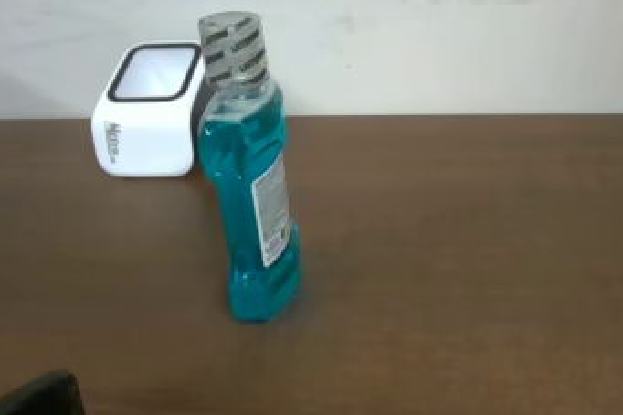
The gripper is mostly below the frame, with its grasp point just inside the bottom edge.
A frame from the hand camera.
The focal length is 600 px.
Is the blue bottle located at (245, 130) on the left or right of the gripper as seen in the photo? left
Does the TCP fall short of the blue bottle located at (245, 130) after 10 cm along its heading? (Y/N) Y
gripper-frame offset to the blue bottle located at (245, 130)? left 6.2 cm, then down 2.7 cm, then forward 21.0 cm
